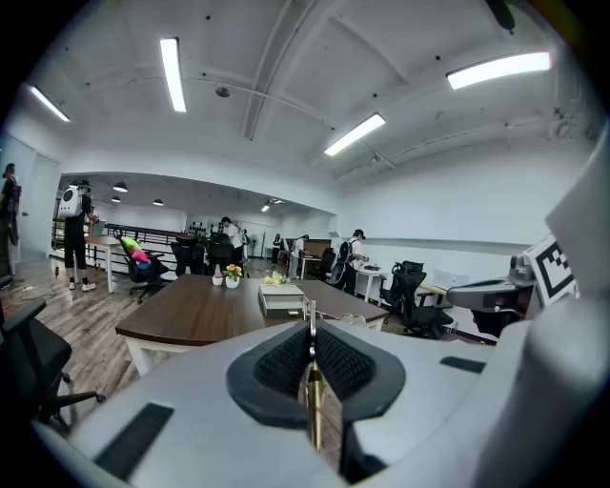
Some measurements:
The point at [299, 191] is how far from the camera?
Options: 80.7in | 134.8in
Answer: 134.8in
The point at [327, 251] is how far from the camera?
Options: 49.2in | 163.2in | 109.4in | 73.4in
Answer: 163.2in
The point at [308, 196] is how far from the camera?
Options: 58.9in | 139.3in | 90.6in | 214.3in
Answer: 139.3in
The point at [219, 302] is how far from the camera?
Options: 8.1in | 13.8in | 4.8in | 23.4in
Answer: 23.4in
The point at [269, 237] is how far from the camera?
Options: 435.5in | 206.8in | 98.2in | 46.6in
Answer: 206.8in
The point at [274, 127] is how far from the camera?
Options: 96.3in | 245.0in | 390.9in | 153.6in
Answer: 96.3in
